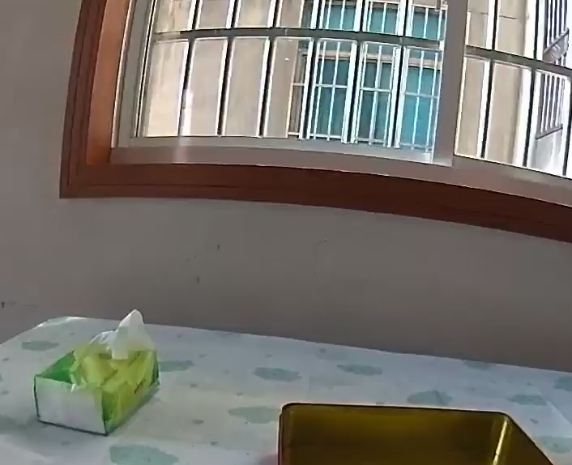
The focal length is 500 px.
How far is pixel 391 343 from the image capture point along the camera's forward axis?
88.9 cm

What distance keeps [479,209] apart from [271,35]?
639 mm

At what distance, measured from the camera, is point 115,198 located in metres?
0.985

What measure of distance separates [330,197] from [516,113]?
0.506 meters

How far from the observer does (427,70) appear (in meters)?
1.054

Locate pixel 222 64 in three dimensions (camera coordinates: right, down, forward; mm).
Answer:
(-157, -413, 1158)

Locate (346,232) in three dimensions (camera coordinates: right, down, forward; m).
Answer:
(0.108, -0.002, 0.898)

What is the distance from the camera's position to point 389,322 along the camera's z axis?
2.915ft

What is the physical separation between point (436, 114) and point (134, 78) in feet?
2.206

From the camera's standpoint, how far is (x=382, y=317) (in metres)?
0.891

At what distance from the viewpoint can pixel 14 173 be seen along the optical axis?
40.72 inches

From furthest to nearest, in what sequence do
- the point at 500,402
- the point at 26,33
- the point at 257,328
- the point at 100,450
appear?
the point at 26,33, the point at 257,328, the point at 500,402, the point at 100,450

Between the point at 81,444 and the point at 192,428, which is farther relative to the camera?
the point at 192,428

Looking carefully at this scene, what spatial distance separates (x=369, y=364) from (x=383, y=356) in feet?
0.160

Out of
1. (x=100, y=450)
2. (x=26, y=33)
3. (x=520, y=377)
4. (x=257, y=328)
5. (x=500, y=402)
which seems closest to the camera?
(x=100, y=450)

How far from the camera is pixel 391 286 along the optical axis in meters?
0.886

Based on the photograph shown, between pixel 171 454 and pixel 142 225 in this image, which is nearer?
pixel 171 454

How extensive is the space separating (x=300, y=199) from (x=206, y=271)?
227 millimetres

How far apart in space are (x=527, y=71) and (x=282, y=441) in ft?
3.309

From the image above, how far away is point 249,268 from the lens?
0.937m

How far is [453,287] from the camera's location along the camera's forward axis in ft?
2.834

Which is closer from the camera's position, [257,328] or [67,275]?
[257,328]

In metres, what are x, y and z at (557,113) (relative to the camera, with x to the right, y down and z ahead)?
(0.601, -0.309, 1.012)
